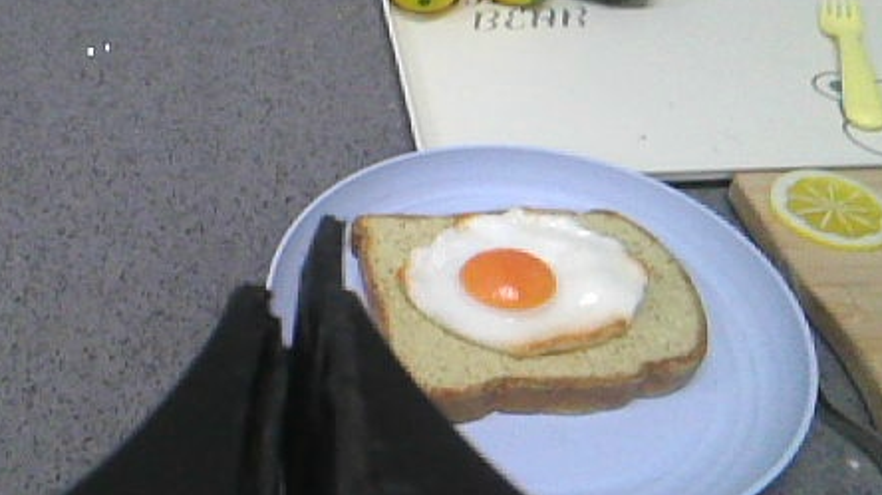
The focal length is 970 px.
Would a 5 centimetres slot accommodate the fried egg widthwise?
Answer: no
quick check: the pale blue plate or the white tray closer to cam?
Answer: pale blue plate
From this vantage point, how far off is the fried egg in centimetres?
Answer: 41.8
